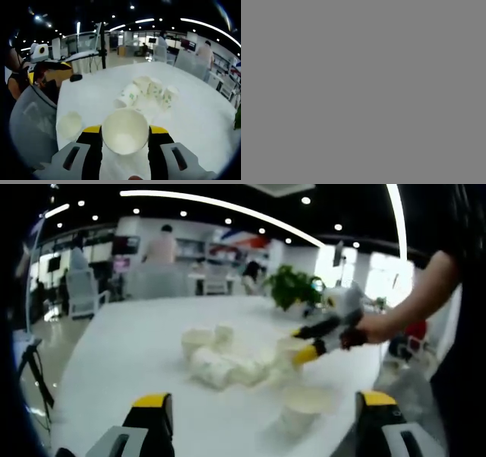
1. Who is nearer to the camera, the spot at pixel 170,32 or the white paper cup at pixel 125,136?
Closer: the white paper cup at pixel 125,136
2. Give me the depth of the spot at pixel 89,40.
Roughly 4.63 meters.
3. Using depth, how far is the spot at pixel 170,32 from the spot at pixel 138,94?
Close to 6.16 meters.
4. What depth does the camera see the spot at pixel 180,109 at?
Somewhere near 0.27 meters.
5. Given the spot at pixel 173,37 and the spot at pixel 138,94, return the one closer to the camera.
the spot at pixel 138,94
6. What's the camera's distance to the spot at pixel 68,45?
4.02 meters from the camera.
